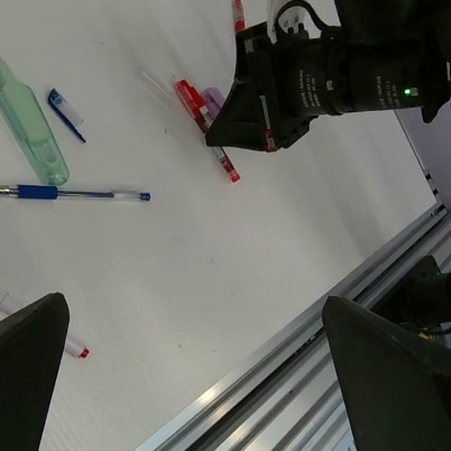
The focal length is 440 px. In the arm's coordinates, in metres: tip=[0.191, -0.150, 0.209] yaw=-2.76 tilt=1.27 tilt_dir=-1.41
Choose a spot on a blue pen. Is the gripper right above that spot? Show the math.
Blue pen: at (66, 113)
Where the gripper would land: (35, 352)
Offset right in the picture ≈ -0.001 m
Offset up in the picture ≈ 0.196 m
Picture right, in the arm's axes = (cos(yaw), sin(yaw)) = (cos(-2.76), sin(-2.76)) = (-0.928, -0.372)
Picture up, in the arm's axes = (-sin(yaw), cos(yaw)) = (0.372, -0.928)
Move = offset right × picture right + offset up × picture up = -0.001 × (-0.928, -0.372) + 0.196 × (0.372, -0.928) = (0.074, -0.182) m
Target = tip + move = (0.191, -0.150) + (0.074, -0.182) = (0.265, -0.332) m
Distance to move = √(0.074² + (-0.182)²) = 0.196 m
Lined up (within 0.02 m)? 0.196 ≥ 0.02, so no
